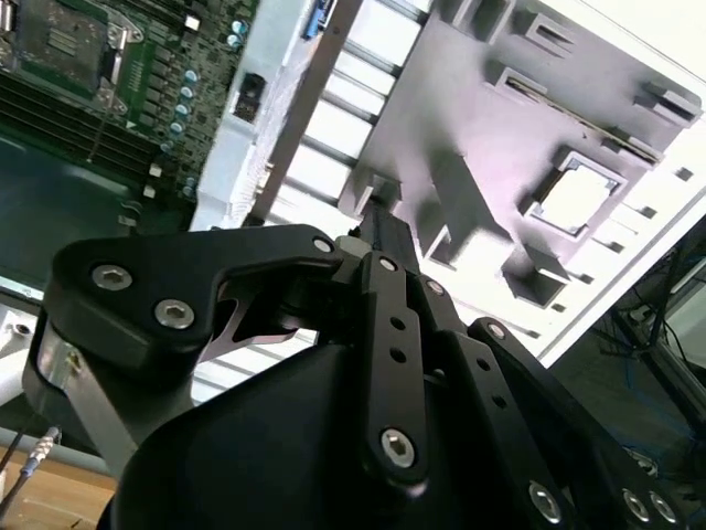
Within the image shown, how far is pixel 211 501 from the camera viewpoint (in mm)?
54

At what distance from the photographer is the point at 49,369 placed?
82 mm

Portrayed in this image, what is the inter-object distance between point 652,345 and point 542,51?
1.06 metres

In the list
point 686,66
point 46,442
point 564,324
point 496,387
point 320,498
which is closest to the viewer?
point 320,498

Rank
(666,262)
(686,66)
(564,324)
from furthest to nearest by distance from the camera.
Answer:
(666,262)
(564,324)
(686,66)

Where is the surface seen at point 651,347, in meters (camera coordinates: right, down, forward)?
(0.756, 0.216, 1.089)

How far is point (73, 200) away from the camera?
329 mm

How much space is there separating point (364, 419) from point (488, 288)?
38.8cm

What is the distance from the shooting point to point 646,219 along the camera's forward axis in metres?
0.39

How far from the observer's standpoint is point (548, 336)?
46.0 centimetres

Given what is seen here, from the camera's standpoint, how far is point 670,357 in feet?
3.66

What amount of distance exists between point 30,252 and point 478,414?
0.949 ft

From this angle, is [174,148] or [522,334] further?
[522,334]

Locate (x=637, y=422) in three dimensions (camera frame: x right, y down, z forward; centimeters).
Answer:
(113.7, 64.0, 172.0)

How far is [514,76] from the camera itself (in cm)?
30.2

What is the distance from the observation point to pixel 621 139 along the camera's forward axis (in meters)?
0.33

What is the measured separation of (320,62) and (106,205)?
20.0cm

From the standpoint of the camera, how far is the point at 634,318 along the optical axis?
1362 mm

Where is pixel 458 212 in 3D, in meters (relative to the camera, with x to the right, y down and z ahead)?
(0.069, -0.032, 0.284)

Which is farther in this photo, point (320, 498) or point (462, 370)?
point (462, 370)

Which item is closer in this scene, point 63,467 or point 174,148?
point 174,148

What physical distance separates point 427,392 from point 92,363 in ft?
0.21

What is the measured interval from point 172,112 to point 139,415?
0.31 meters
